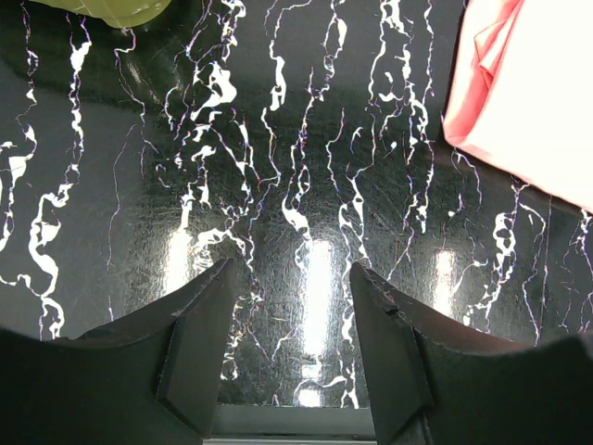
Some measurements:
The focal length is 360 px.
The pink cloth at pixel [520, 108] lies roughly 30.6 cm from the fingertips.
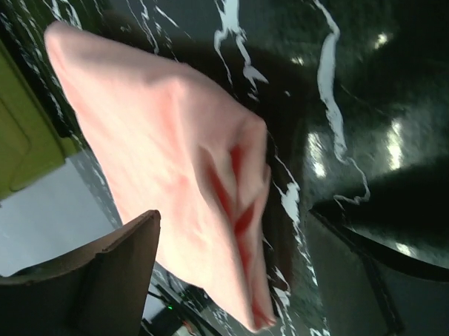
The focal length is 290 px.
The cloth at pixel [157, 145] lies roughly 6.2 cm from the fingertips.
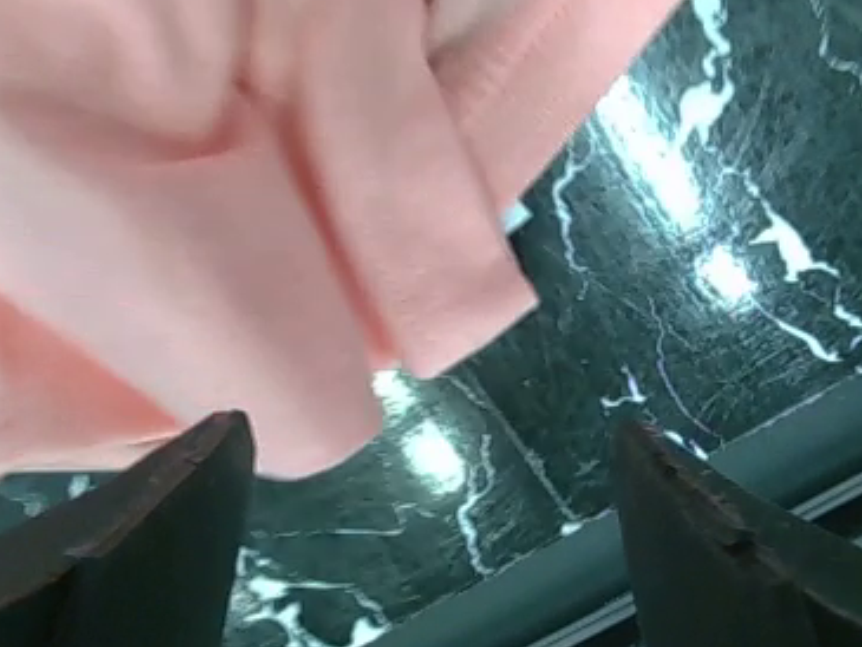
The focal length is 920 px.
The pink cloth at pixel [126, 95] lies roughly 8.1 cm from the fingertips.
